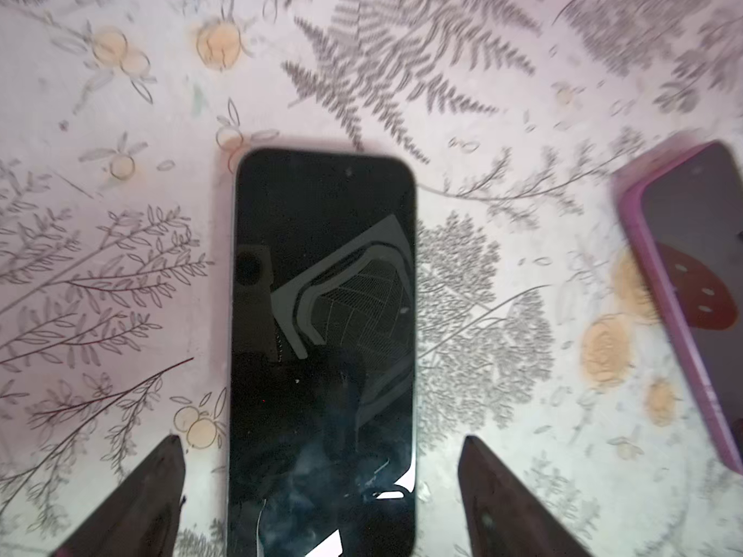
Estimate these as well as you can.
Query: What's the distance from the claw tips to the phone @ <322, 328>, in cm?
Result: 4.2 centimetres
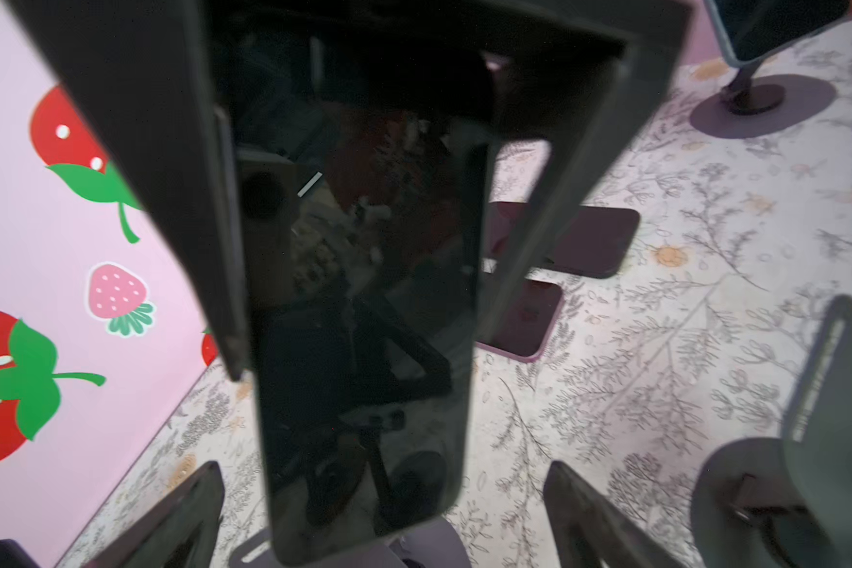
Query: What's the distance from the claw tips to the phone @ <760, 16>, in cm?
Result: 37.6 centimetres
